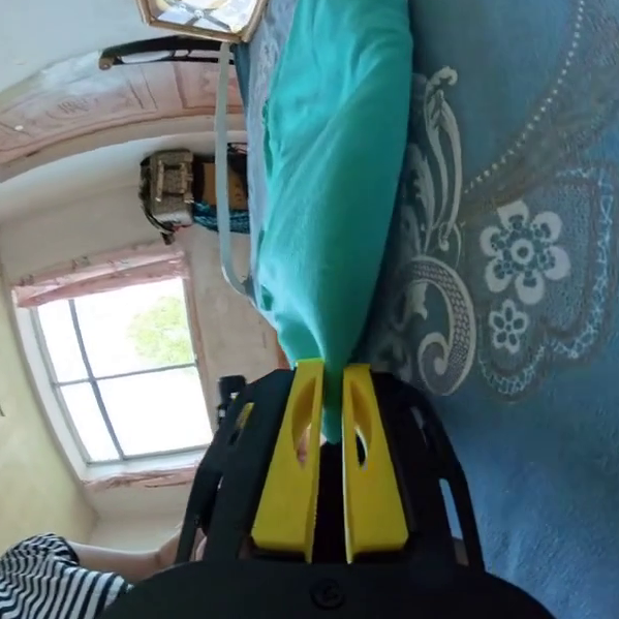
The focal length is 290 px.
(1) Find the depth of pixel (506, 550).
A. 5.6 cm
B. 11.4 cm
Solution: A
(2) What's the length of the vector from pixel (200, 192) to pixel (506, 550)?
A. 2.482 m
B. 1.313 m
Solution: A
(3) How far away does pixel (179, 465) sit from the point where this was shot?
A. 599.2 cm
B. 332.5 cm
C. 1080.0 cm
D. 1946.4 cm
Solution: B
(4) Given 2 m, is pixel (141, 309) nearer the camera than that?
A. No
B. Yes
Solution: A
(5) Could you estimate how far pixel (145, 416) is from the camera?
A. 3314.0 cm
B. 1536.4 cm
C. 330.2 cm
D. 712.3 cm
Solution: C
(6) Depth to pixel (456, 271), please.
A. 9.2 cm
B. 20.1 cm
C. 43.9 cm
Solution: A
